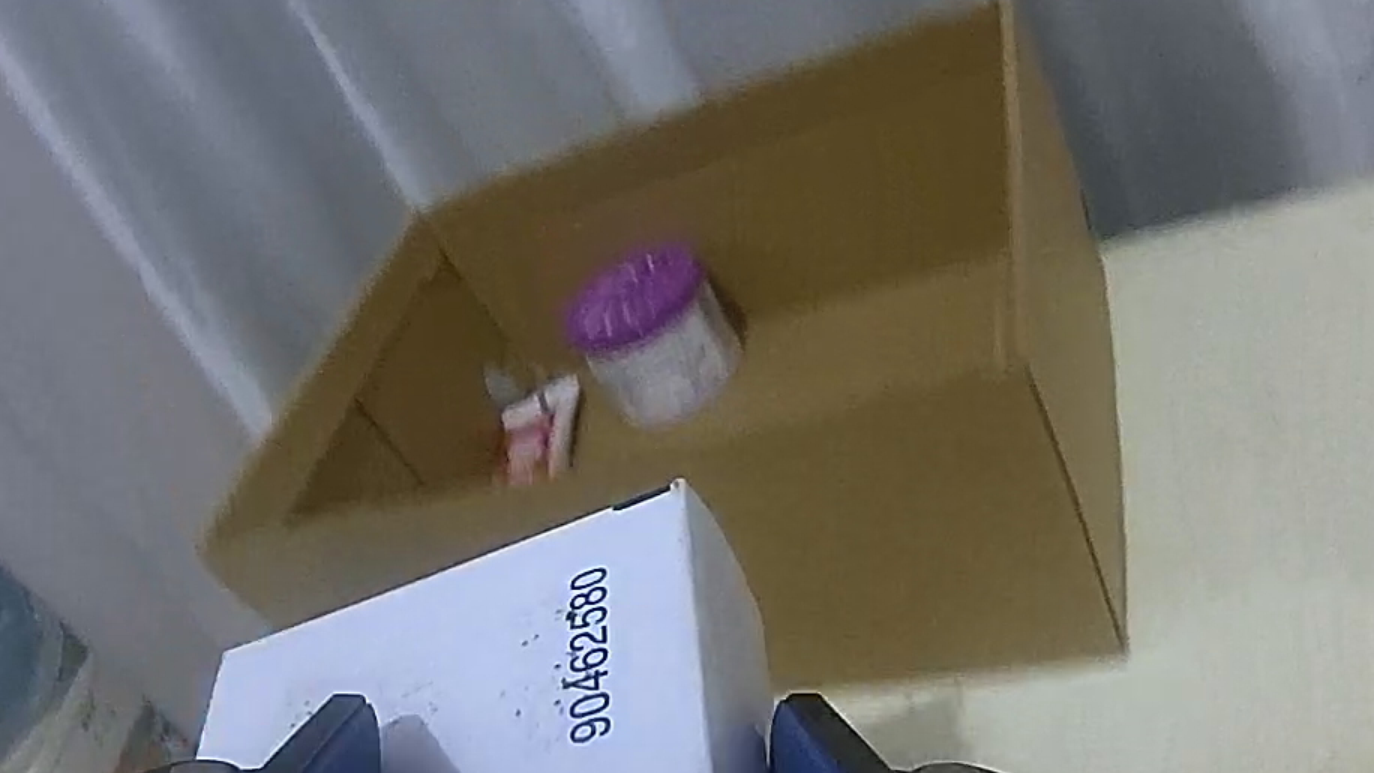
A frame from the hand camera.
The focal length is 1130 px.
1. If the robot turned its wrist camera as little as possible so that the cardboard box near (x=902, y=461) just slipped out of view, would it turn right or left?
Left.
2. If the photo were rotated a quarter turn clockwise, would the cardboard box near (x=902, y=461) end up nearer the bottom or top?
Bottom.
